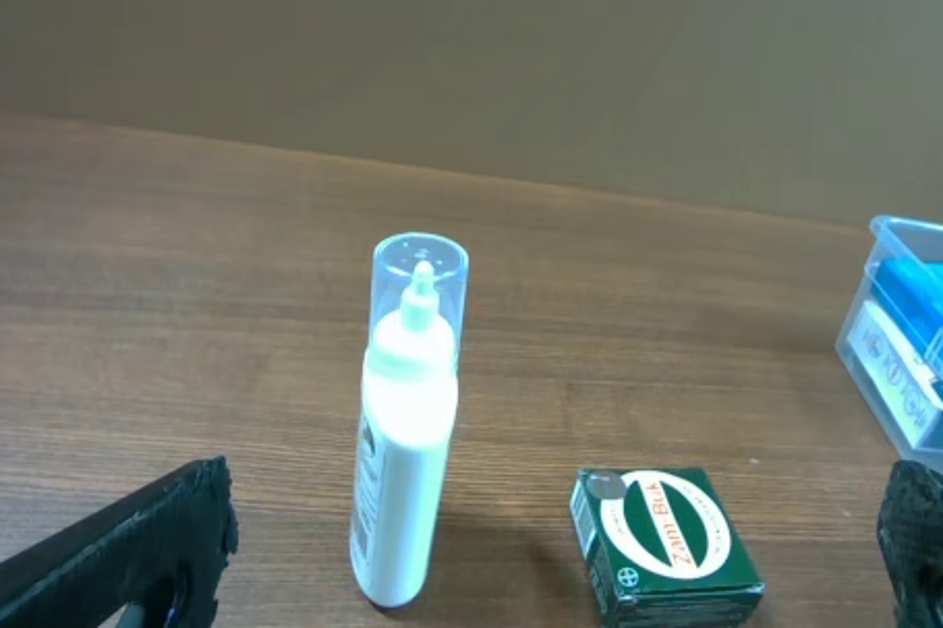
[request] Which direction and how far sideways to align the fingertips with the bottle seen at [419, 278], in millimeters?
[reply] Just about 40 mm to the left.
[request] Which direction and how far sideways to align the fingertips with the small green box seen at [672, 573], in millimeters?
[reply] Just about 44 mm to the right.
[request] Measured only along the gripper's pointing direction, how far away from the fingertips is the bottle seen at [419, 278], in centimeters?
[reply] 10.0 cm from the fingertips.
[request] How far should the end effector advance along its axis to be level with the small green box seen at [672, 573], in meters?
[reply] Roughly 0.110 m ahead of the tips.
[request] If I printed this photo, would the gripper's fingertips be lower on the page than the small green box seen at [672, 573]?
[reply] No.
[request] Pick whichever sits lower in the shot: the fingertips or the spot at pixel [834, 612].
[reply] In the shot, the spot at pixel [834, 612] appears lower than the fingertips.
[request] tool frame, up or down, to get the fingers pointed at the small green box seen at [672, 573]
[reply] Move down.
